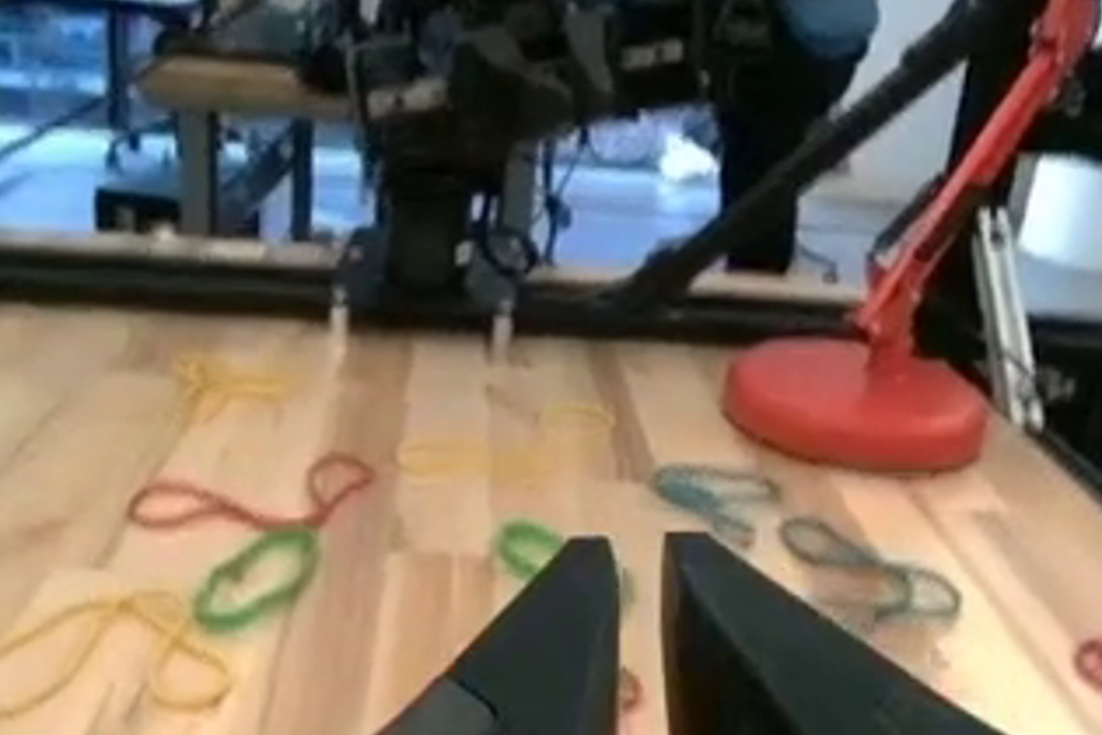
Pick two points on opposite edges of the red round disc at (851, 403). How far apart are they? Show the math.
Actual size ≈ 14.6 cm
Edge pixels: (725, 387), (988, 422)
Size in the image = sqrt((988 - 725)^2 + (422 - 387)^2) = 265 px
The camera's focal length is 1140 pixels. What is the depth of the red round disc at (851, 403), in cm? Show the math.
Depth = focal length * actual size / size in the image = 1140 * 14.6 / 265 = 62.8 cm
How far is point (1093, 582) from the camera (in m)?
0.51
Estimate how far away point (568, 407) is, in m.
0.65
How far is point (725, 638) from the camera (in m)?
0.08
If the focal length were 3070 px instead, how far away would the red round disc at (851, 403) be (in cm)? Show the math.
Depth = focal length * actual size / size in the image = 3070 * 14.6 / 265 = 169.1 cm
